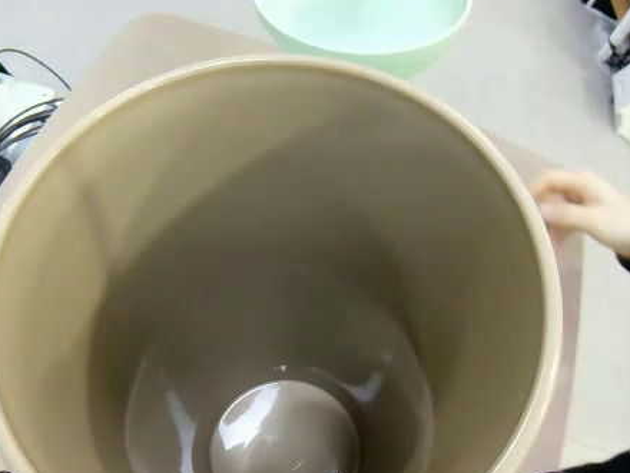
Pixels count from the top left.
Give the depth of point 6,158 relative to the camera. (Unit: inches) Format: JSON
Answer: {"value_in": 22.6}
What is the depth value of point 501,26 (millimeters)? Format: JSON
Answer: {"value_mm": 2214}
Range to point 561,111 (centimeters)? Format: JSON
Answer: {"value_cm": 201.8}
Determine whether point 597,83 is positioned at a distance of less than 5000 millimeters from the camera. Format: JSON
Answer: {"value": true}
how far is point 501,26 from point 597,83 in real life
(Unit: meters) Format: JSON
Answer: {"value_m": 0.549}
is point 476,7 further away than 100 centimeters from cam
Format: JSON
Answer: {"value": true}
